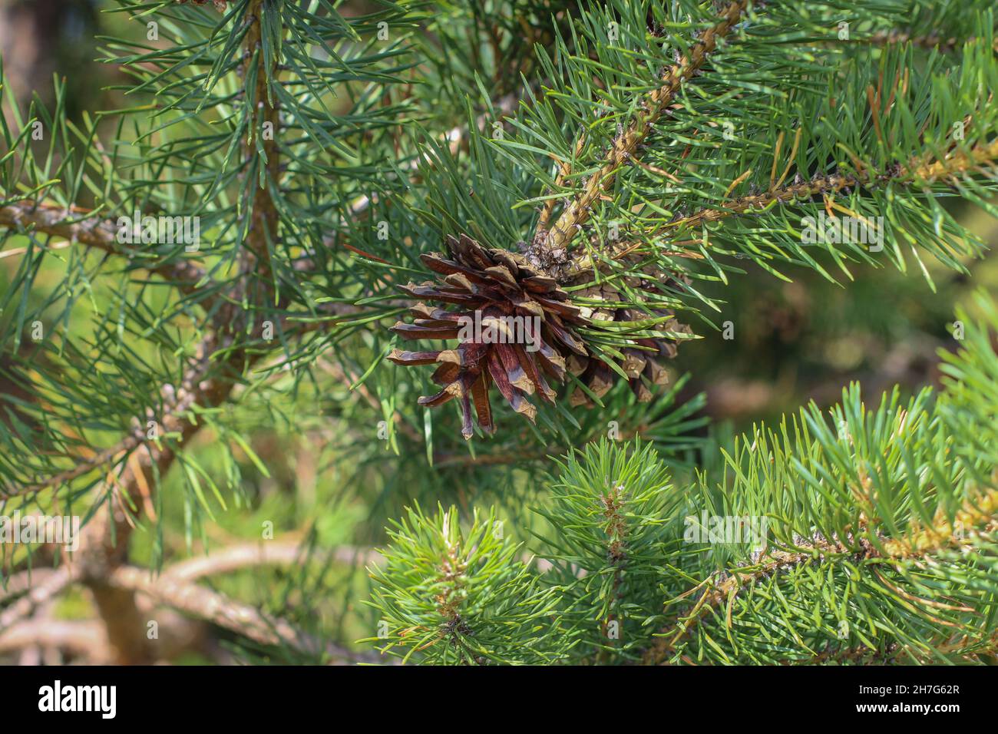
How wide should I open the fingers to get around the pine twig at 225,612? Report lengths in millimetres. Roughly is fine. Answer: 10 millimetres
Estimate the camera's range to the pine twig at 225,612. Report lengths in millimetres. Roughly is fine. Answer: 365 millimetres
